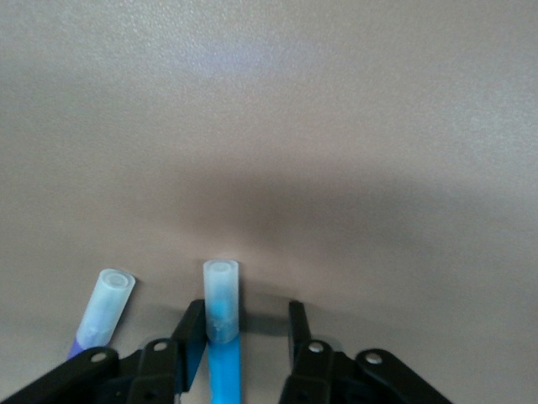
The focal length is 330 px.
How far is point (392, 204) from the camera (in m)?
0.144
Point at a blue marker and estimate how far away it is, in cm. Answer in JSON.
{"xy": [221, 273], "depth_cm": 13.9}
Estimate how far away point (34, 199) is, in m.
0.142
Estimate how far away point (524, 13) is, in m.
0.125
